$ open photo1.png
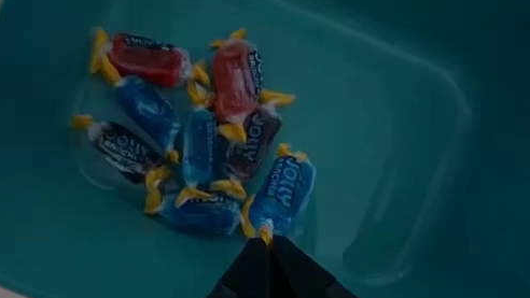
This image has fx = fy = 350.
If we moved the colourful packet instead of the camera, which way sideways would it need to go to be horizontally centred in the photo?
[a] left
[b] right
[b]
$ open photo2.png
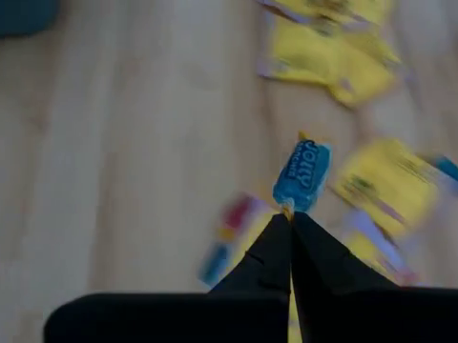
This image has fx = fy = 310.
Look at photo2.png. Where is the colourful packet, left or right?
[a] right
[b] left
[a]
